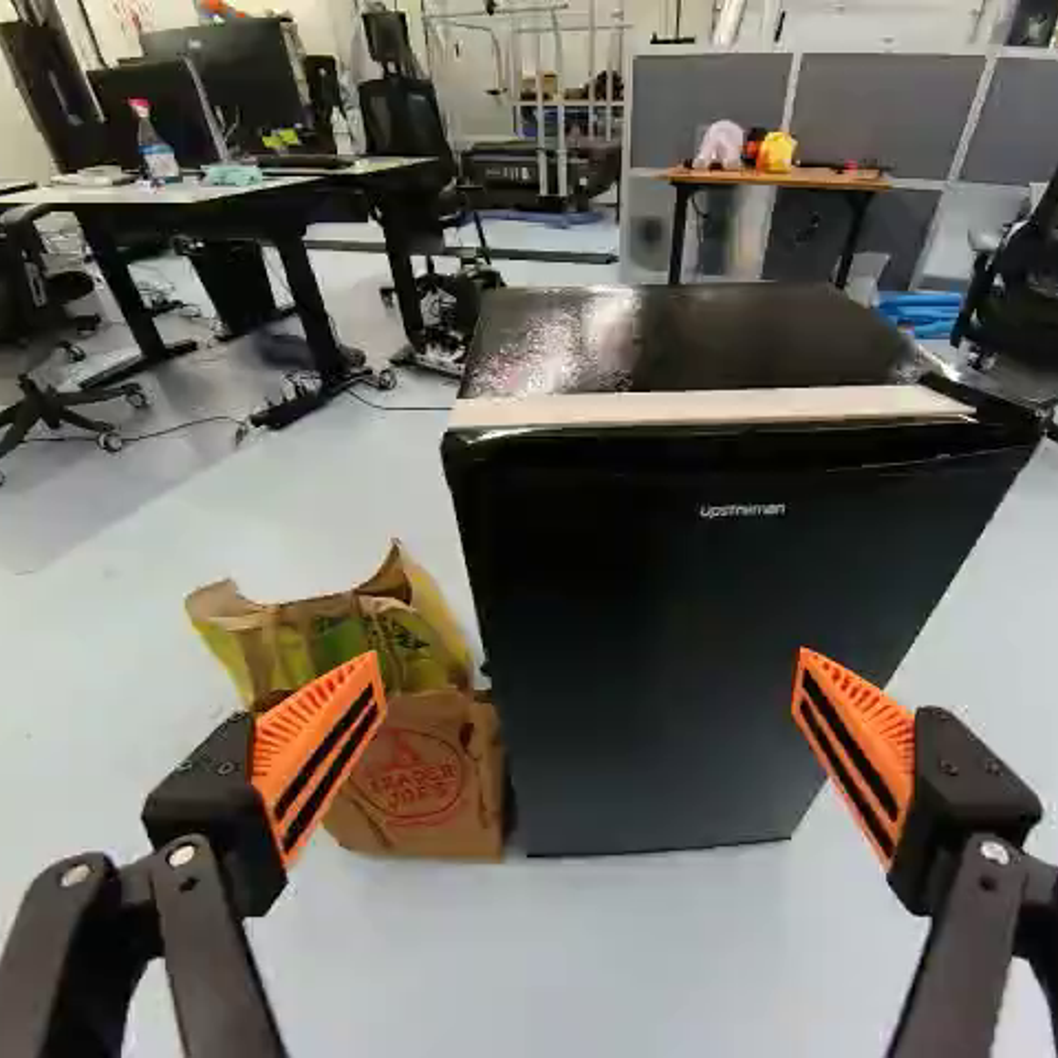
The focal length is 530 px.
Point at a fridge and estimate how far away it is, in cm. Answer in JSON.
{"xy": [673, 664], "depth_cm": 54.3}
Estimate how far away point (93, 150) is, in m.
3.295
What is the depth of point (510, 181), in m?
4.940
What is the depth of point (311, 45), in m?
5.533
